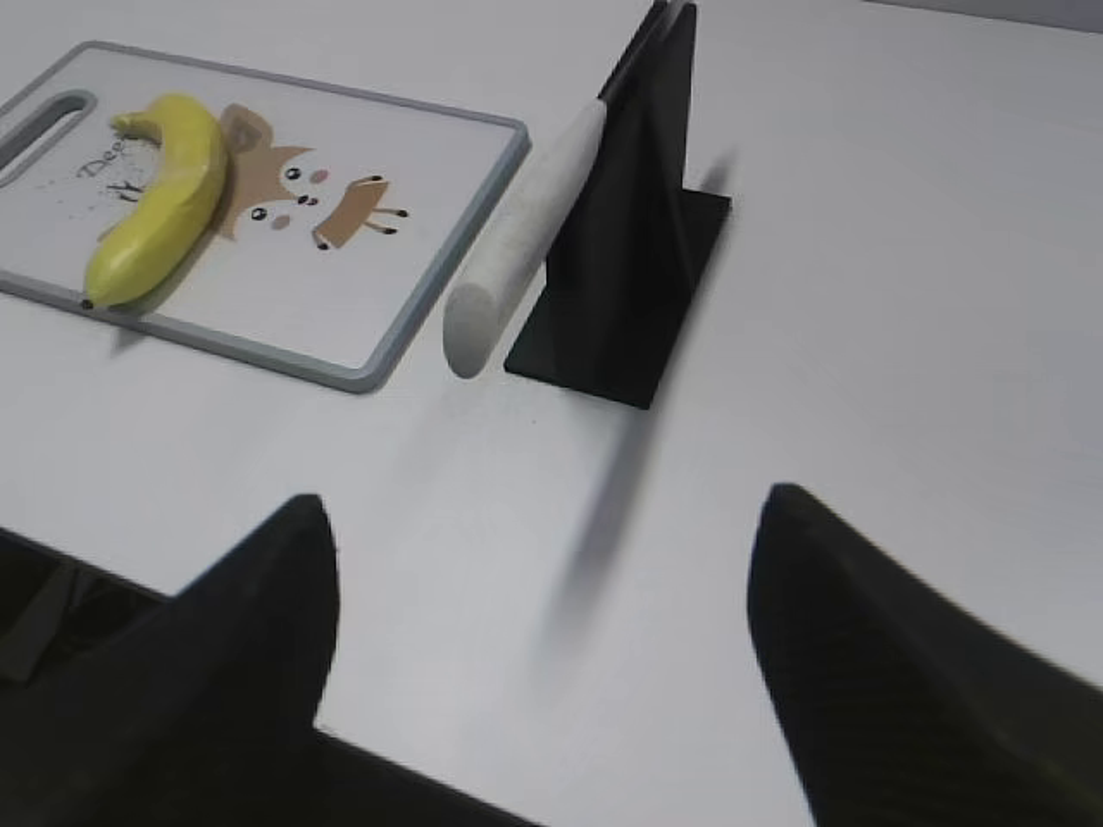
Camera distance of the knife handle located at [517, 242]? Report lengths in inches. Close to 11 inches.
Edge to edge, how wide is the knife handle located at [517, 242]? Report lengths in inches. My estimate is 1 inch.
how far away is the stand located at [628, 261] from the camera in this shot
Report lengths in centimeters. Roughly 41 centimeters.
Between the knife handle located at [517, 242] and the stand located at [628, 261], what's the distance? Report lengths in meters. roughly 0.14 meters
